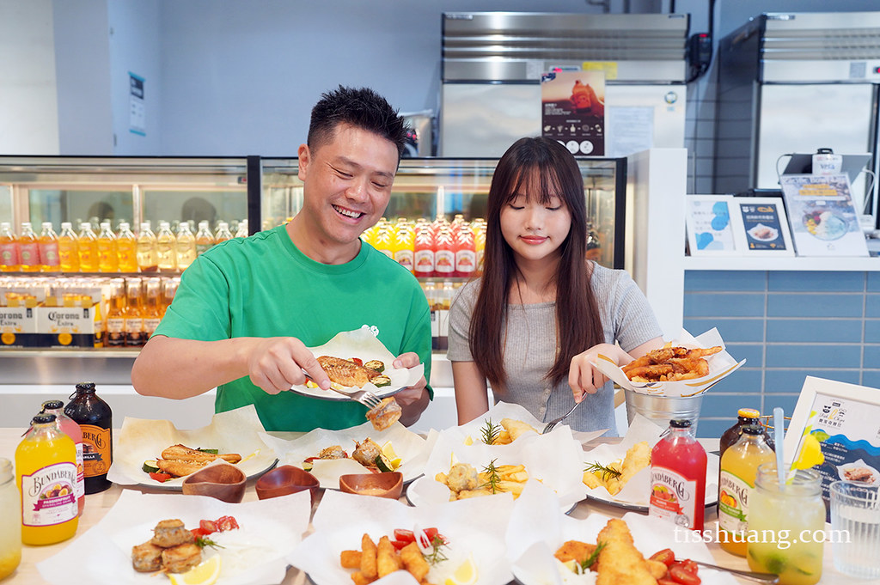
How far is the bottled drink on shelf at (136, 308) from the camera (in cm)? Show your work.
Edge pixels: (133, 277), (136, 346)
Physical span ≈ 33.8 cm
Span in pixels = √((136 − 133)² + (346 − 277)²) = 69 px
Focal length ≈ 660 px
Depth = focal length × physical span ÷ span in pixels = 660 × 33.8 ÷ 69 = 323.3 cm
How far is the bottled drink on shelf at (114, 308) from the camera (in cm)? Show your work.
Edge pixels: (115, 278), (116, 346)
Physical span ≈ 33.3 cm
Span in pixels = √((116 − 115)² + (346 − 278)²) = 68 px
Depth = focal length × physical span ÷ span in pixels = 660 × 33.3 ÷ 68 = 323.2 cm
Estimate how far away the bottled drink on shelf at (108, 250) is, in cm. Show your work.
Edge pixels: (105, 221), (108, 272)
Physical span ≈ 25.3 cm
Span in pixels = √((108 − 105)² + (272 − 221)²) = 51 px
Depth = focal length × physical span ÷ span in pixels = 660 × 25.3 ÷ 51 = 327.4 cm
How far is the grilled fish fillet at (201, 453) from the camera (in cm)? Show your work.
Edge pixels: (161, 452), (241, 457)
Physical span ≈ 18.5 cm
Span in pixels = √((241 − 161)² + (457 − 452)²) = 80 px
Depth = focal length × physical span ÷ span in pixels = 660 × 18.5 ÷ 80 = 152.6 cm
